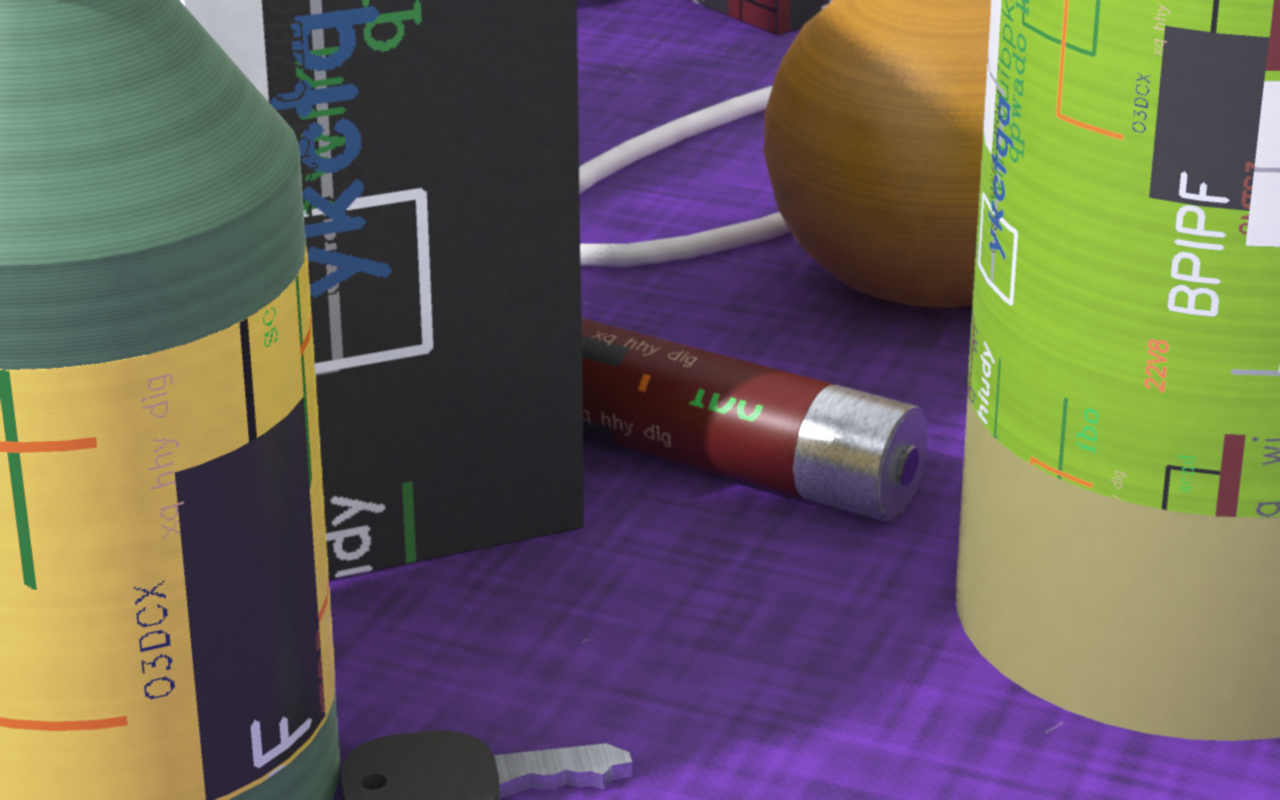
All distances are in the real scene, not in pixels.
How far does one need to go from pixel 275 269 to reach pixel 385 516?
10.8 centimetres

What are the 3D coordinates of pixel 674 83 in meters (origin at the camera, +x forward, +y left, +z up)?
(0.663, -0.008, 0.078)

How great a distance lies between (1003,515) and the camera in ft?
1.386

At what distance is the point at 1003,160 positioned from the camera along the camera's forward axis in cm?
40.1

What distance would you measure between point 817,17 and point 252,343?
0.706 ft

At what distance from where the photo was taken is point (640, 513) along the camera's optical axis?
47.9cm

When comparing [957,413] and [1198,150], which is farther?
[957,413]

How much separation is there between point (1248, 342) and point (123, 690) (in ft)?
0.540

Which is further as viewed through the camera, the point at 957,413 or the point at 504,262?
the point at 957,413

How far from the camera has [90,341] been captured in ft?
1.112

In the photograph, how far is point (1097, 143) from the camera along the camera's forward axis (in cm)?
38.1

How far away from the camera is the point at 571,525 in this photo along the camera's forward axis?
47.2cm

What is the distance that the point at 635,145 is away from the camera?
617mm

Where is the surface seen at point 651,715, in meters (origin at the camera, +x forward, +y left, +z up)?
(0.423, -0.002, -0.049)

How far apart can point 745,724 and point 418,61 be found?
115mm

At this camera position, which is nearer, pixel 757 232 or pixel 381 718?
pixel 381 718

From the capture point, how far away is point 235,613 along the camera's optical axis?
368 mm
